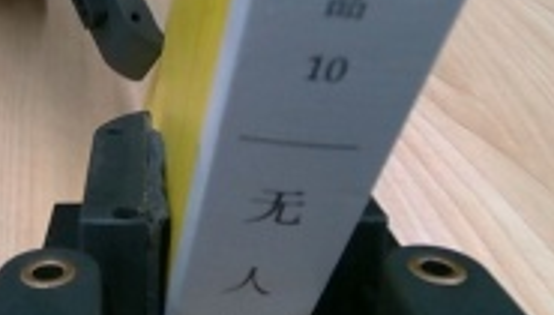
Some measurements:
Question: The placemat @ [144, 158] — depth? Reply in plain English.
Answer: This photo doesn't show any placemat.

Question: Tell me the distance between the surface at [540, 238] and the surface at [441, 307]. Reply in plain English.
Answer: distance from the surface at [540, 238] to the surface at [441, 307] is roughly 206 millimetres

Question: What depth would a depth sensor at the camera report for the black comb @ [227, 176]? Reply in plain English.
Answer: No black comb in view, so I can't say.

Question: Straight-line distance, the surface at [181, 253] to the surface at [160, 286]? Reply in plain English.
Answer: The real-world distance between the surface at [181, 253] and the surface at [160, 286] is approximately 9 millimetres.

